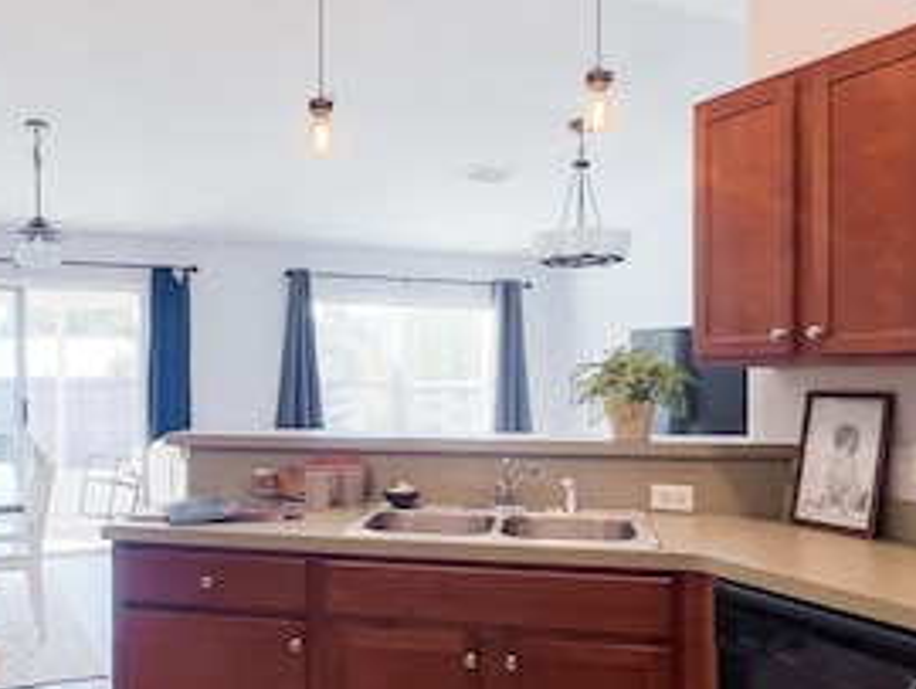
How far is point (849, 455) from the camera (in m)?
2.514
